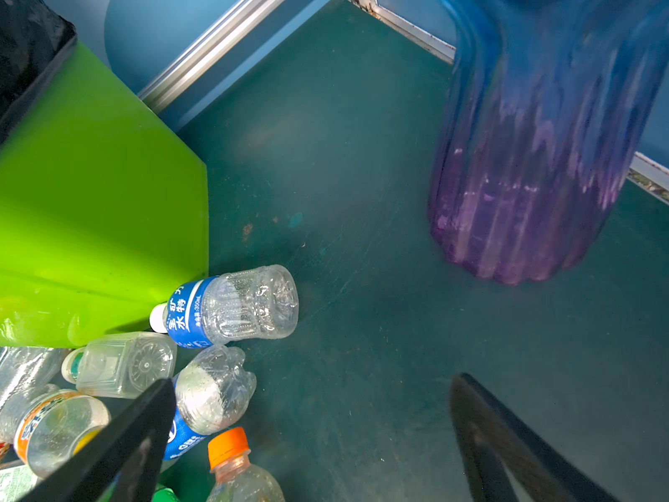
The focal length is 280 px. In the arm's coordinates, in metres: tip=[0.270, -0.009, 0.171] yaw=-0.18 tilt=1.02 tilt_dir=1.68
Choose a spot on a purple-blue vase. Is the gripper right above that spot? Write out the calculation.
Purple-blue vase: pixel (561, 65)
Where the gripper would land: (388, 391)
Offset right in the picture ~ 0.096 m
Offset up in the picture ~ 0.081 m
Picture right, in the arm's axes = (cos(yaw), sin(yaw)) = (cos(-0.18), sin(-0.18)) = (0.984, -0.179)
Picture up, in the arm's axes = (-sin(yaw), cos(yaw)) = (0.179, 0.984)
Move = offset right * picture right + offset up * picture up = 0.096 * (0.984, -0.179) + 0.081 * (0.179, 0.984) = (0.109, 0.063) m
New position = tip + move = (0.270, -0.009) + (0.109, 0.063) = (0.379, 0.054) m
Length of the move = sqrt(0.109**2 + 0.063**2) = 0.126 m
Lined up (within 0.02 m)? 0.126 >= 0.02, so no
